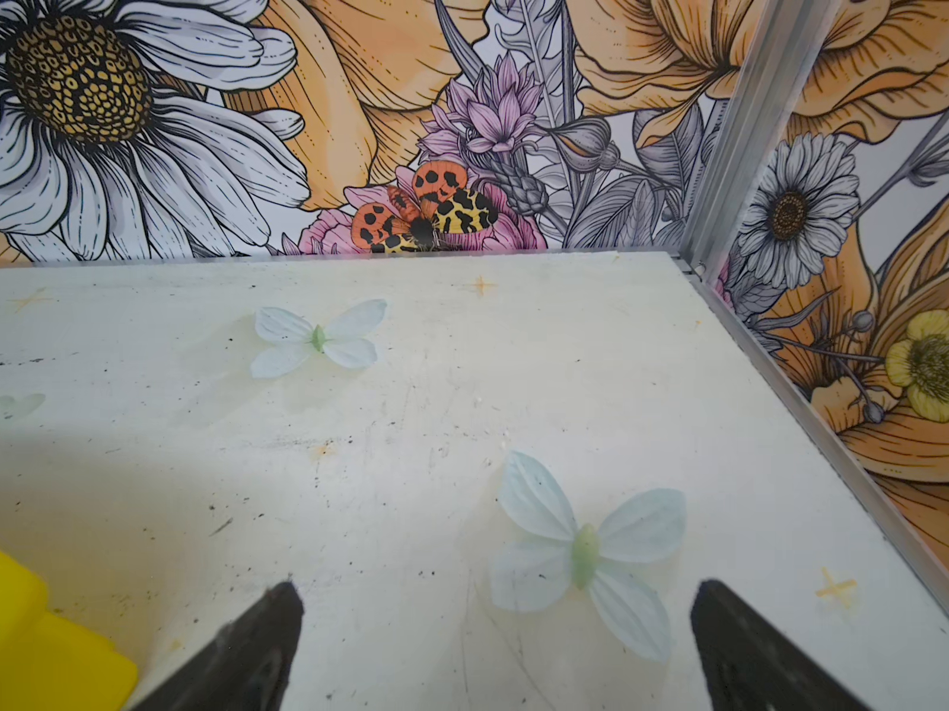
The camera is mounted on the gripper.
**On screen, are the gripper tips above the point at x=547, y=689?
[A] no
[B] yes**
[B] yes

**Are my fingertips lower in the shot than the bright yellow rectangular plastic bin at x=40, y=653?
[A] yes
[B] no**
[B] no

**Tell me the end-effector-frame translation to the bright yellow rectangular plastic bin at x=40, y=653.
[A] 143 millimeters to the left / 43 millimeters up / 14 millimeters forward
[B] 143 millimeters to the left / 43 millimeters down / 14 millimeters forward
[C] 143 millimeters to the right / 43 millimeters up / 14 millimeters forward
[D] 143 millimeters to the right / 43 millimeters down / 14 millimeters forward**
[B] 143 millimeters to the left / 43 millimeters down / 14 millimeters forward

